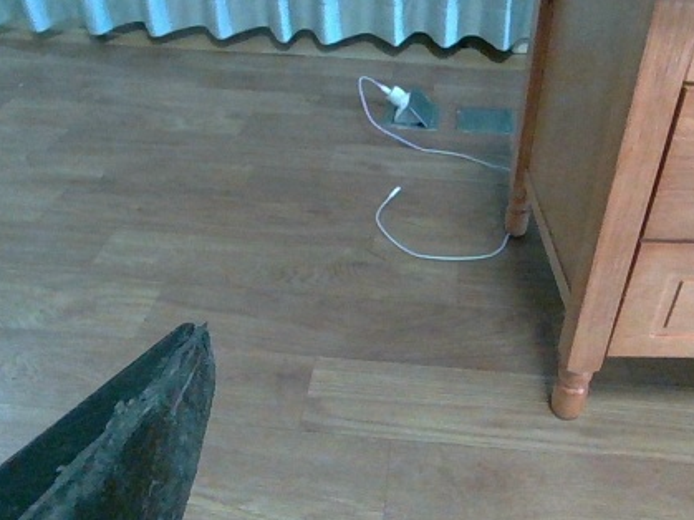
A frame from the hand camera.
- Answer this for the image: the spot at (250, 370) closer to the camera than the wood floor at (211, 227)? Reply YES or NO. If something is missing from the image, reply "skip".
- YES
